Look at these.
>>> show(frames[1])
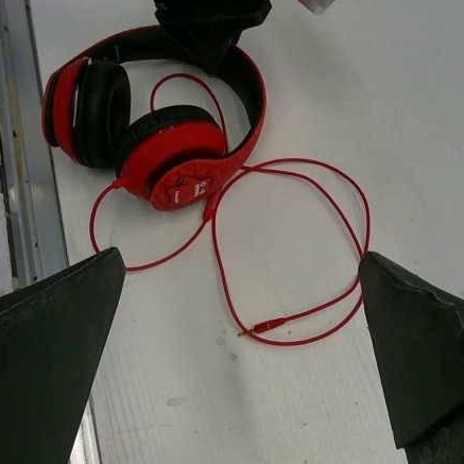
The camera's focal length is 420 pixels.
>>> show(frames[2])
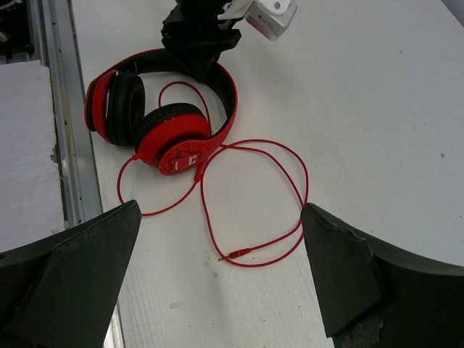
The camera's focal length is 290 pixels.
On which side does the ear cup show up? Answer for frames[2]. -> left
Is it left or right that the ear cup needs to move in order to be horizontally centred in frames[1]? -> right
